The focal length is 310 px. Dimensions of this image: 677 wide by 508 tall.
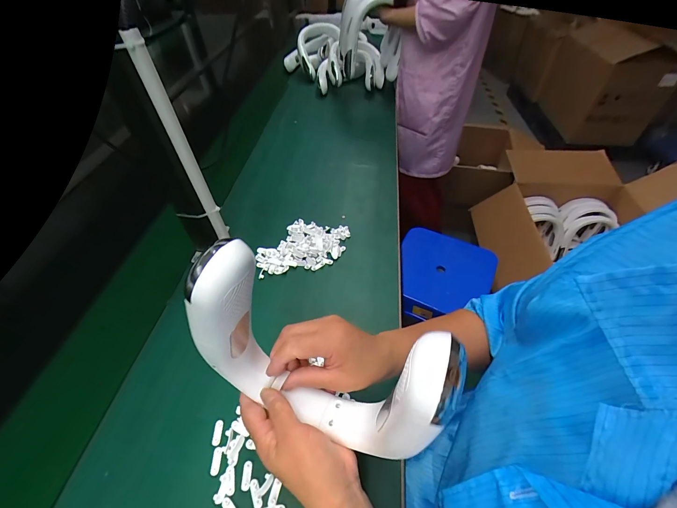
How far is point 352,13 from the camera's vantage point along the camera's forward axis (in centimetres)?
78.7

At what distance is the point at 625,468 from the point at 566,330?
0.300ft

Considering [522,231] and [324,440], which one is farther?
[522,231]

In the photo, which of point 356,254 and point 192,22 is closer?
point 356,254

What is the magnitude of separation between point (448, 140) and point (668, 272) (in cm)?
99.9

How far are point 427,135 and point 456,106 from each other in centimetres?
11.5

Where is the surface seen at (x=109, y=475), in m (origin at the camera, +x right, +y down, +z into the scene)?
(-0.273, 0.263, 0.367)

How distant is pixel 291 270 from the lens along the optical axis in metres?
0.563

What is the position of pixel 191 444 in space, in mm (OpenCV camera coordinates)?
(-186, 240, 389)

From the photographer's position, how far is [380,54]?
100.1 cm

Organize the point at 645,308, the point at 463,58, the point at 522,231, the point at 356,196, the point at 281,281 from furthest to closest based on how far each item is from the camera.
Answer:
the point at 522,231
the point at 463,58
the point at 356,196
the point at 281,281
the point at 645,308

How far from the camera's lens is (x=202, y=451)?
383 millimetres

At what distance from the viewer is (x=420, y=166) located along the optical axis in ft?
3.662

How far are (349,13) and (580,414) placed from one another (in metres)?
0.954

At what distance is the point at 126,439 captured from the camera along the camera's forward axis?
1.276 ft

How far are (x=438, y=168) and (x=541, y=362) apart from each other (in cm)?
97.1

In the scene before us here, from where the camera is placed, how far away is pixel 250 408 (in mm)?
301

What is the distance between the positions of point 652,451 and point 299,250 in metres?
0.494

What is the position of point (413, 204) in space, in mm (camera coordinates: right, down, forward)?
(335, -224, 1386)

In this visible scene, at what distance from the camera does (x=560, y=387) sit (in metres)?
0.232

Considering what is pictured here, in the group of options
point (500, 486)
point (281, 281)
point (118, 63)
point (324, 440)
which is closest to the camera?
point (500, 486)

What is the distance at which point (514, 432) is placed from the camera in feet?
0.818

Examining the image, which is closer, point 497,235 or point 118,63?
point 118,63
